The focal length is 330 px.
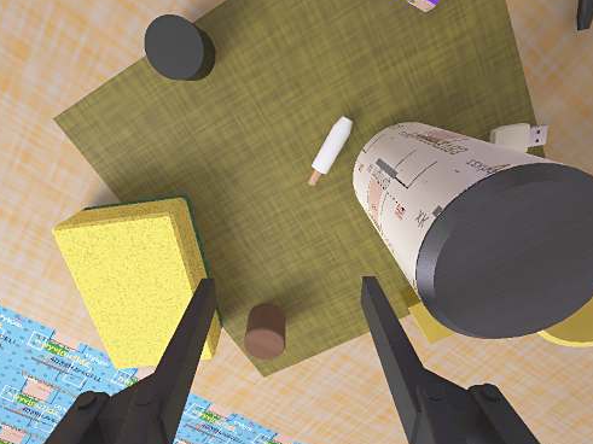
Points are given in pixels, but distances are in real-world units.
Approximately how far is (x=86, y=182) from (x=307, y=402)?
0.848 ft

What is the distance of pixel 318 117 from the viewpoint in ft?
0.67

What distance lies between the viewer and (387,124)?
0.21 m

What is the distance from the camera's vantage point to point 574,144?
0.705 ft

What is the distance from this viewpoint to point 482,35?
188 mm

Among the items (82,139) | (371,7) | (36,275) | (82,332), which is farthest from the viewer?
(82,332)

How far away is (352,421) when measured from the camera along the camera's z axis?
12.33 inches

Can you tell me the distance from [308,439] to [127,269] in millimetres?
250

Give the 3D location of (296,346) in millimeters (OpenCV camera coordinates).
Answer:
(0, 105, 274)

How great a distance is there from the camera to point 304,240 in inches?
9.29

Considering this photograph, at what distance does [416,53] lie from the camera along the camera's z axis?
191 mm

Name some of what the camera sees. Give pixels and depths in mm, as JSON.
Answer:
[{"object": "cylinder", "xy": [266, 332], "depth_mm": 230}, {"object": "cap", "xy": [179, 48], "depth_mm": 159}, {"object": "can", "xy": [483, 228], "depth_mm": 100}, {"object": "plug", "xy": [330, 149], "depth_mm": 200}, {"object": "sponge", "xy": [137, 274], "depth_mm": 202}]

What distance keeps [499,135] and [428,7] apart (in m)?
0.09

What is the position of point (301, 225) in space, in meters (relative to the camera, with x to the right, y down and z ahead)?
(0.003, 0.002, 0.231)

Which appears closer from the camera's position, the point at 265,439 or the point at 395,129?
the point at 395,129

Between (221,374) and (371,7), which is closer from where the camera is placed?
(371,7)

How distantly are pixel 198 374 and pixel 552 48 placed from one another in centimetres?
34.5

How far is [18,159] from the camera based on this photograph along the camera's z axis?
20.8 cm
